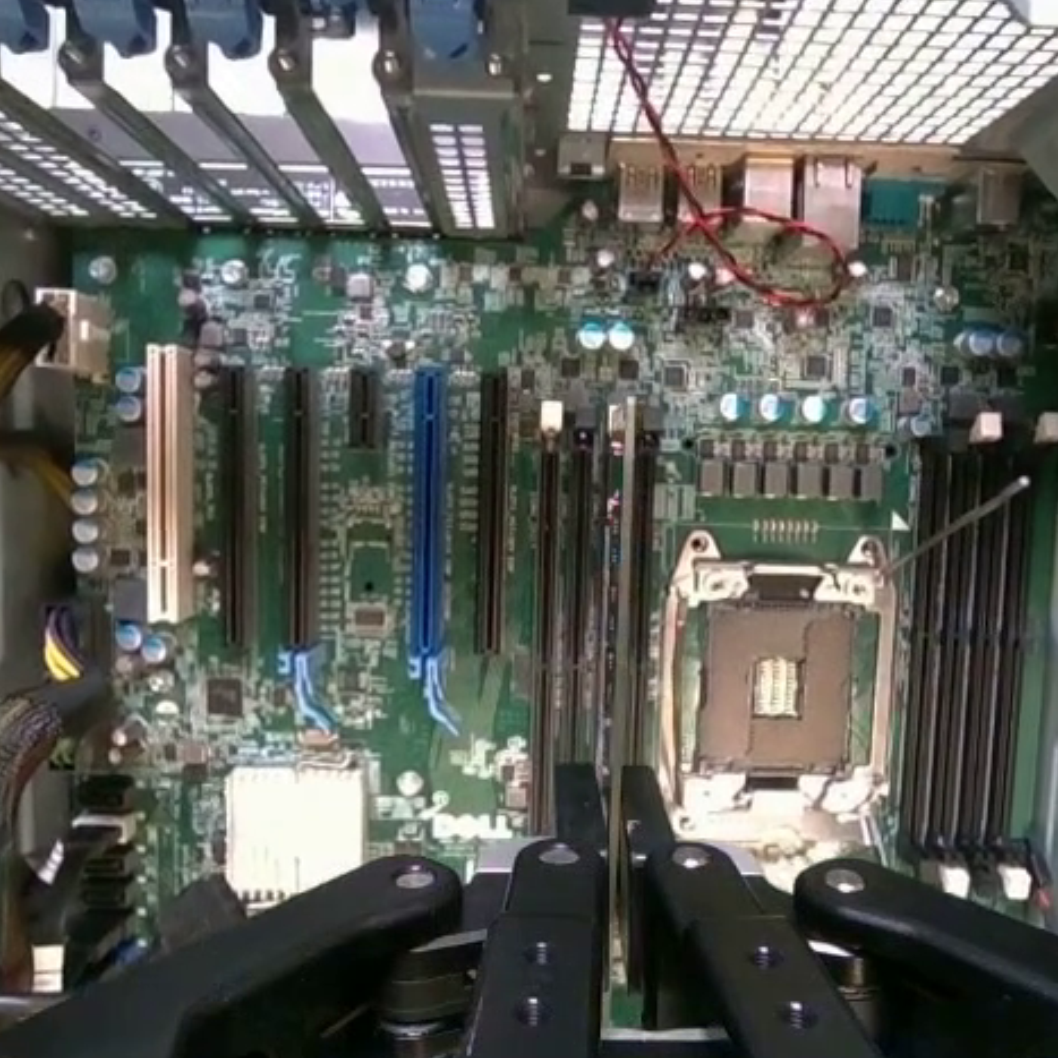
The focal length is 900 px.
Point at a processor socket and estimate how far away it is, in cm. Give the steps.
Position in the image: (778, 678)
Edges: (661, 666), (892, 675)
Apparent span = √((892 − 661)² + (675 − 666)²) = 231 px
Physical span ≈ 7.8 cm
Distance from the camera = focal length × physical span ÷ apparent span = 900 × 7.8 ÷ 231 = 30.4 cm
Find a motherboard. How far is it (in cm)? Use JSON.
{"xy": [356, 599], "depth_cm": 29.3}
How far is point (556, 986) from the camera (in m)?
0.080
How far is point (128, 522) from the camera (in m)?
0.289
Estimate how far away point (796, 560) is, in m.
0.293
